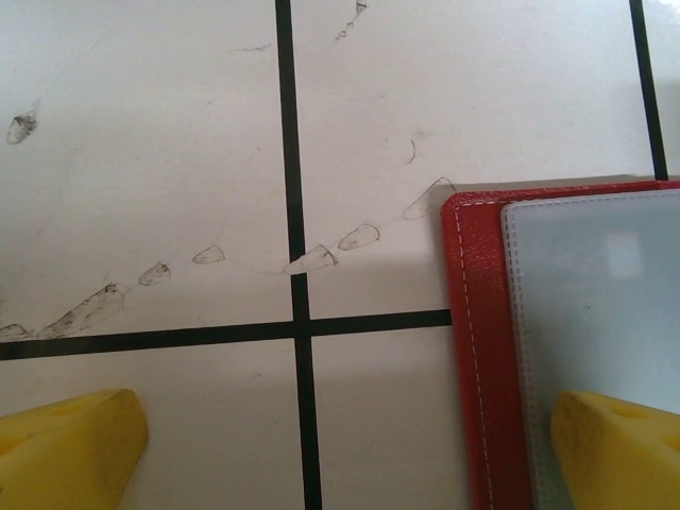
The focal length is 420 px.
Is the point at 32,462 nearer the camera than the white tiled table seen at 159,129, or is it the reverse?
The point at 32,462.
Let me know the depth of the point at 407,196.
0.105 m.
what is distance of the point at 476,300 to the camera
0.098 m.
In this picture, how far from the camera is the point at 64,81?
0.100 m.
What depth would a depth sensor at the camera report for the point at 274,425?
0.096 m.
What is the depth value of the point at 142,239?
0.098 m.
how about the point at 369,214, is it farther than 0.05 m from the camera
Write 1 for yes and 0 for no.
1
